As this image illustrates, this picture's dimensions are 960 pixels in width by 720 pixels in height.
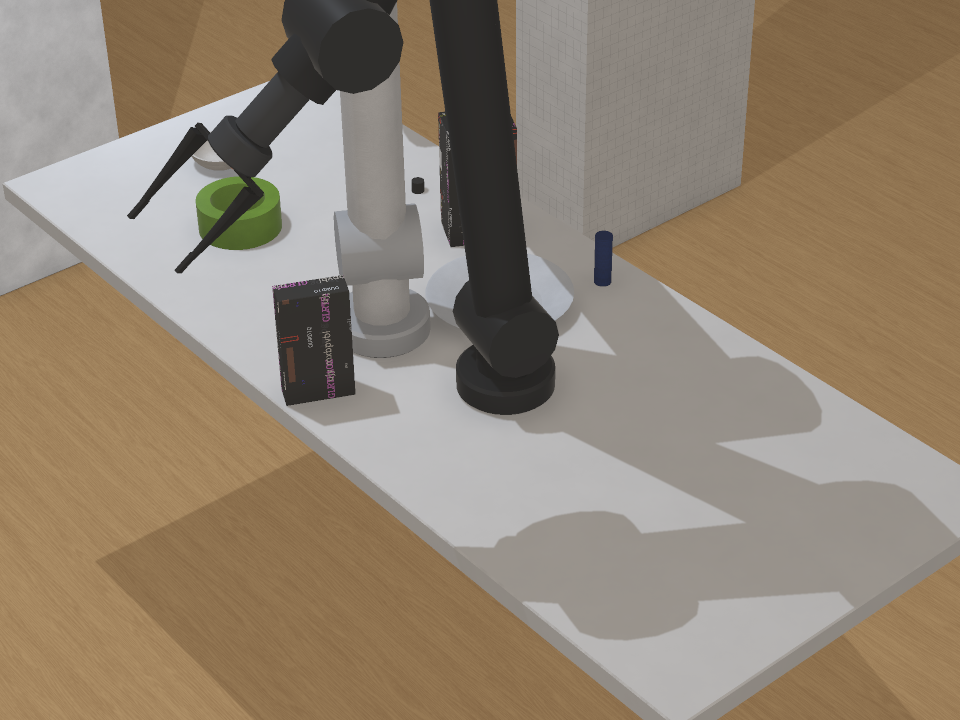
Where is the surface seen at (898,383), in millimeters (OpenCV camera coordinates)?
(790, 44, 3736)

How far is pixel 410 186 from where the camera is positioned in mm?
2842

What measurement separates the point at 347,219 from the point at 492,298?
0.230m

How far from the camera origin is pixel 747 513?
2.259 meters

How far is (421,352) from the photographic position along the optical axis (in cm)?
251.7

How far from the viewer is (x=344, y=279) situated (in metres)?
2.373

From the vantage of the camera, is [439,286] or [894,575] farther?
[439,286]

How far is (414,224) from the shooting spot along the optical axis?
2.439 meters

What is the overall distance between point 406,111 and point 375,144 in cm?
226.6

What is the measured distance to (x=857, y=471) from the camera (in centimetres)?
231.7

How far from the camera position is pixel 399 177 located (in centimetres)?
240.0

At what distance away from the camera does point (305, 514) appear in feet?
11.328

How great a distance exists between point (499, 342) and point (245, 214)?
0.523m

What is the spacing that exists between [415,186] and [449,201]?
0.531ft

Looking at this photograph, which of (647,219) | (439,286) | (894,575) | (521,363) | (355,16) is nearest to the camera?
(355,16)

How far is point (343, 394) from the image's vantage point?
96.14 inches

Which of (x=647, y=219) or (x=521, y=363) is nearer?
(x=521, y=363)

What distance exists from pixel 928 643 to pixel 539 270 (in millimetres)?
1017

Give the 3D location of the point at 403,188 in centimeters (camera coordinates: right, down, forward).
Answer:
(-9.4, -21.0, 242.0)

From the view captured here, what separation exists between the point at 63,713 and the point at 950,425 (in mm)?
1665

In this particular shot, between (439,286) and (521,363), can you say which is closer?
(521,363)

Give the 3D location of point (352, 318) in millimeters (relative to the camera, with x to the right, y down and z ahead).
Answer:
(-162, -53, 2518)

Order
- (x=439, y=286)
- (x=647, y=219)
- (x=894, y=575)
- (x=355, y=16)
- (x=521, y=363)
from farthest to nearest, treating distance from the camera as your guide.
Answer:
(x=647, y=219)
(x=439, y=286)
(x=521, y=363)
(x=894, y=575)
(x=355, y=16)
